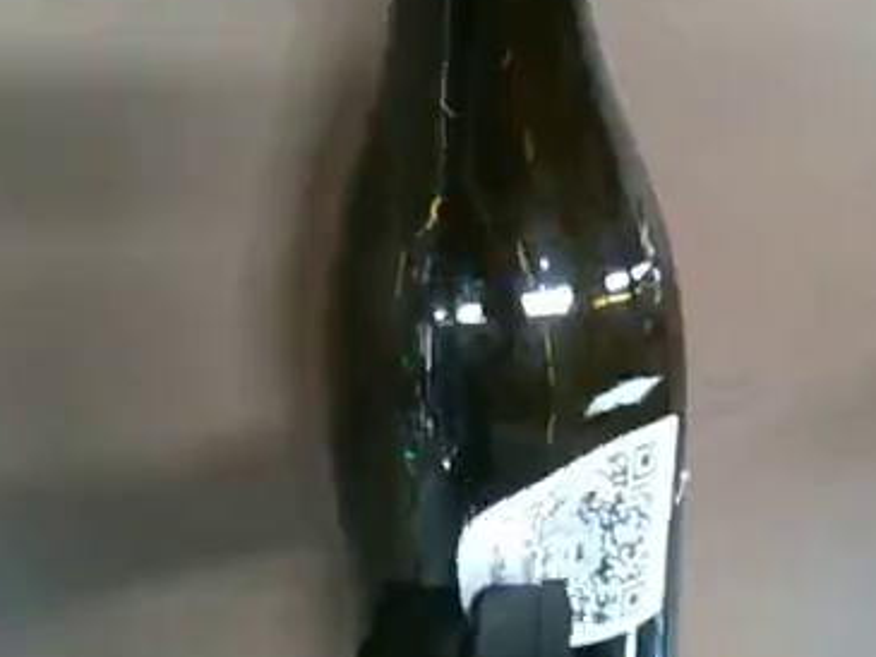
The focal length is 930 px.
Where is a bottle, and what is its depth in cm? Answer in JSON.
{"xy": [507, 322], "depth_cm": 17.8}
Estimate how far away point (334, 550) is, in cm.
26.3
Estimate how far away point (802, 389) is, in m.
0.354
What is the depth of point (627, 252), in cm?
18.5
